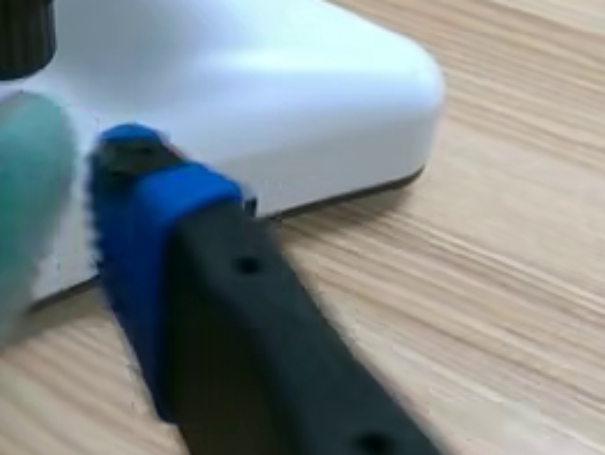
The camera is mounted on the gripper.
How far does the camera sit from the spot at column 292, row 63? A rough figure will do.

Approximately 249 mm.

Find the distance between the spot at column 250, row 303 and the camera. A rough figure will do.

Approximately 84 mm.

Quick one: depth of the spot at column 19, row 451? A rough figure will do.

Approximately 218 mm.

